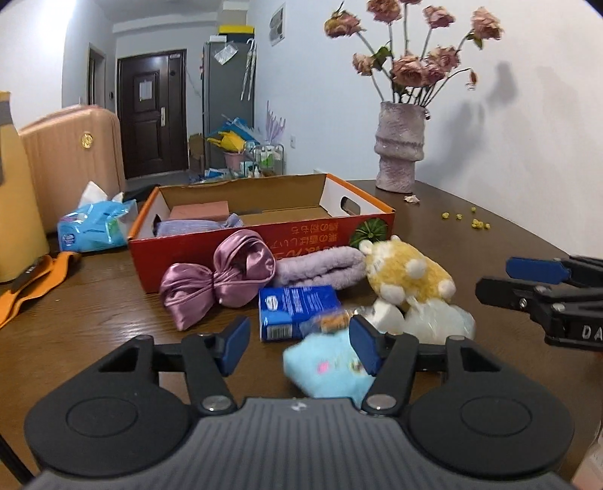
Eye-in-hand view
The vector from the red cardboard box @ (264, 235) to the light blue plush @ (328, 373) has a length of 6.8 inches.
Ranking the red cardboard box @ (264, 235) and the yellow-and-white plush @ (407, 273) by depth, the farther comes out as the red cardboard box.
Between the blue packet @ (298, 309) and the purple fluffy roll @ (317, 267), the distance is 2.2 inches.
The pink satin bow @ (219, 279) sits 10.4 inches from the camera.
The purple fluffy roll @ (317, 267) appears at a camera distance of 11.1 inches.
How much farther the blue packet @ (298, 309) is than the light blue plush @ (328, 373) from the camera: 2.8 inches.
Seen from the camera, the tissue pack @ (94, 226) lies at a depth of 13.8 inches.
